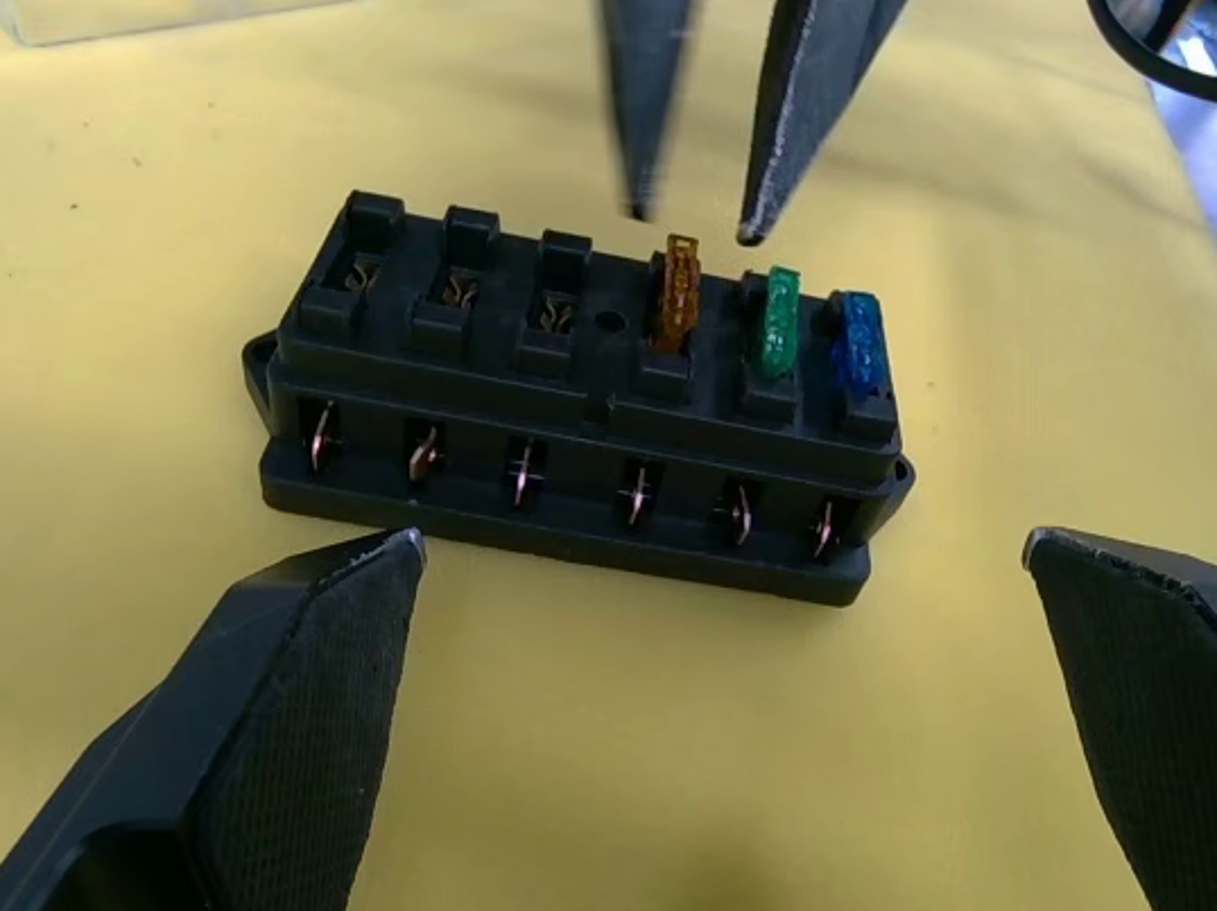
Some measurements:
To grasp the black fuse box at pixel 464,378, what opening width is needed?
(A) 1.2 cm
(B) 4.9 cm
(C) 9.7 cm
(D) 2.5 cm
B

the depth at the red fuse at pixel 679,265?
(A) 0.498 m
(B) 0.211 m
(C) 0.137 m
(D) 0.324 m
C

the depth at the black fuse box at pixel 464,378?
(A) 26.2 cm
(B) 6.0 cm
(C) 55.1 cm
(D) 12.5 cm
D

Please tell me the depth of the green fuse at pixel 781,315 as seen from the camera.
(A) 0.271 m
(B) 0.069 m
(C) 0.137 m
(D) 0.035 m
C

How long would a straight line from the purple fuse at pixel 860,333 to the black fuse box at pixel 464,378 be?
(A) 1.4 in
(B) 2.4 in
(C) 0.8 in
B

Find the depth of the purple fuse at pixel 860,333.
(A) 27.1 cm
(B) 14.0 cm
B

